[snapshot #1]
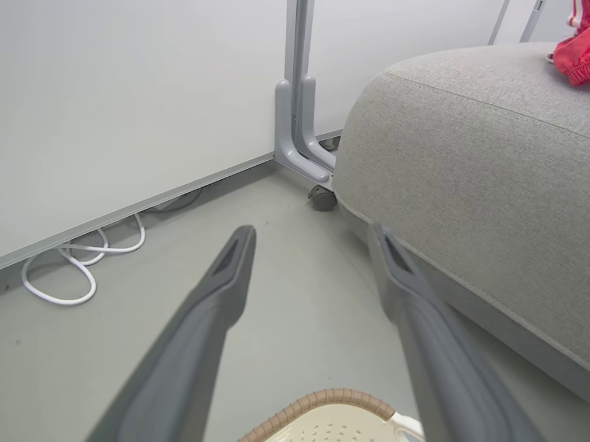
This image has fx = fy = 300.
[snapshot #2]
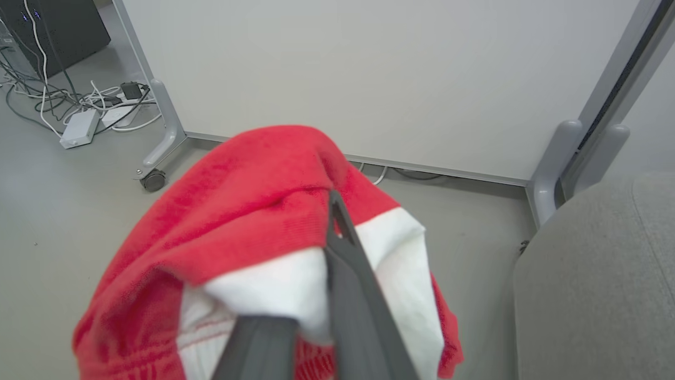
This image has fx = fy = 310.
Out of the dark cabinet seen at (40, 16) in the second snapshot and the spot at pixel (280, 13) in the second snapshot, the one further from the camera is the dark cabinet seen at (40, 16) in the second snapshot.
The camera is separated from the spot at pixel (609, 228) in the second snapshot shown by 0.319 meters.
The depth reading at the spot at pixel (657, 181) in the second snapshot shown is 0.331 meters.
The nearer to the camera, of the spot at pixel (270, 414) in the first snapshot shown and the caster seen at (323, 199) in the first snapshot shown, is the spot at pixel (270, 414) in the first snapshot shown.
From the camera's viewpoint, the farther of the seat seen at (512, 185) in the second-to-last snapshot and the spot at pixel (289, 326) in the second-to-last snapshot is the spot at pixel (289, 326) in the second-to-last snapshot.
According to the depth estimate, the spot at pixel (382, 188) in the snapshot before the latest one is 0.430 meters from the camera.
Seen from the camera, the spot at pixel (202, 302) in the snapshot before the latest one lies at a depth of 0.077 meters.
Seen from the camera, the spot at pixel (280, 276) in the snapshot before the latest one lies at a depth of 0.541 meters.
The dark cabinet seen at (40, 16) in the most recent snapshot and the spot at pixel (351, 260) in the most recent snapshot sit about 2.086 meters from each other.
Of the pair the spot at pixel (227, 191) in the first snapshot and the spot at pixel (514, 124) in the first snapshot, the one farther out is the spot at pixel (227, 191) in the first snapshot.
